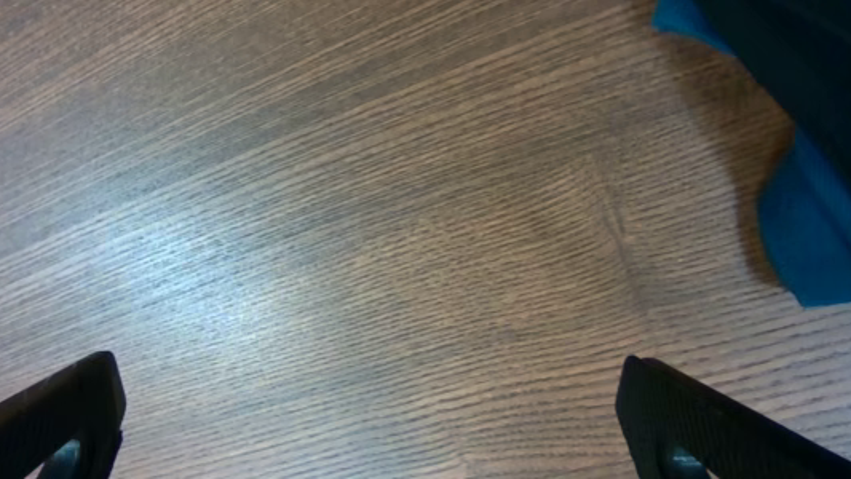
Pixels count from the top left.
What lateral correction lines the TCP up with the blue fabric at pixel x=831, y=254 in cm? Digits only. Positive means left.
-12.9
10cm forward along the gripper axis — would that still leave it short of the blue fabric at pixel x=831, y=254? Answer yes or no.
no
